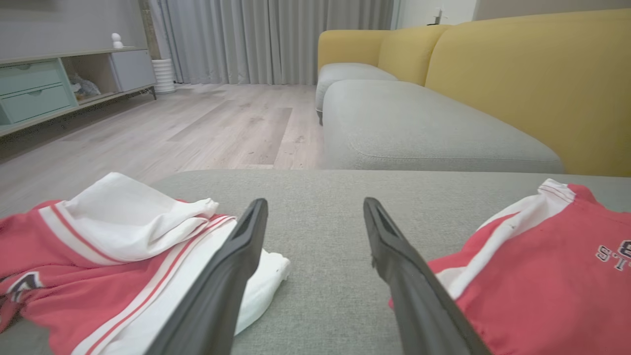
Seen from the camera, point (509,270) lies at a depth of 16.6 cm.
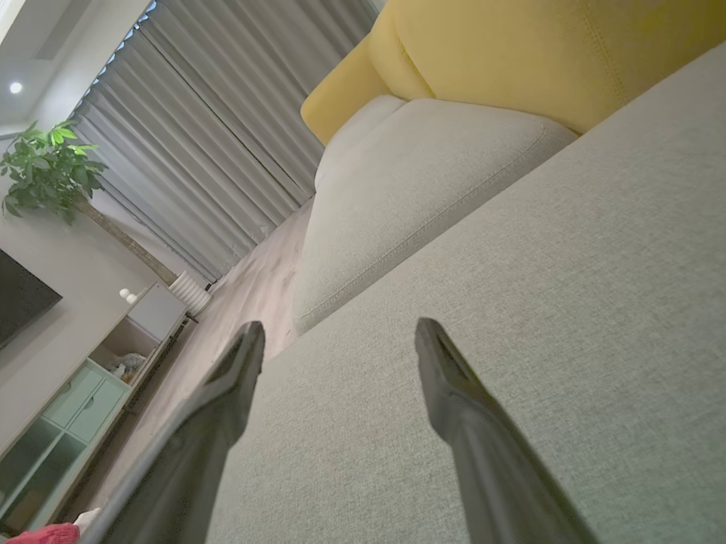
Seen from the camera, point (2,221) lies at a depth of 254.6 cm.
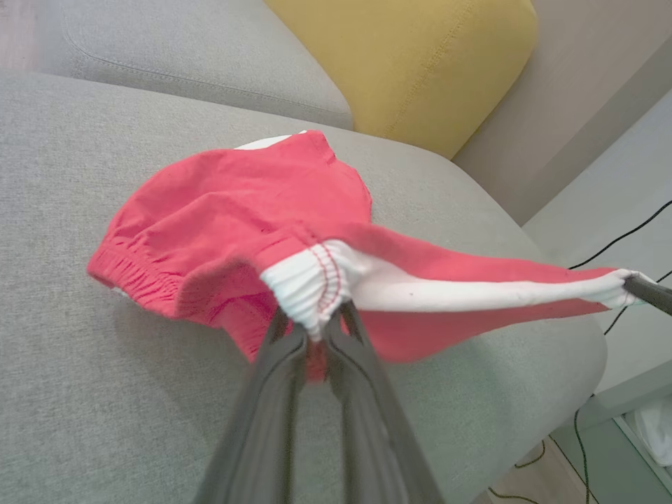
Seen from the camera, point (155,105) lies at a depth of 36.7 cm.
